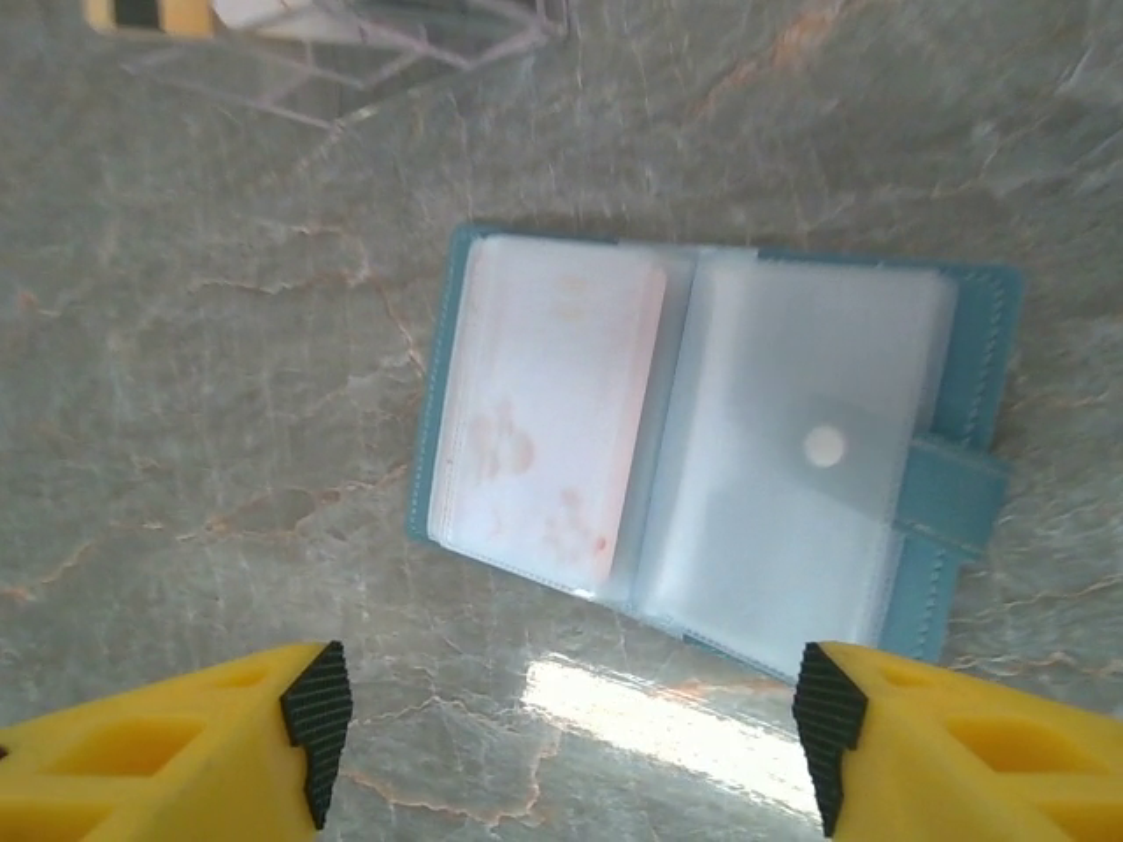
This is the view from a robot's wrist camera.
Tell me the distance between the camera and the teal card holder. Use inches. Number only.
6.9

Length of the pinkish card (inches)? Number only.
3.7

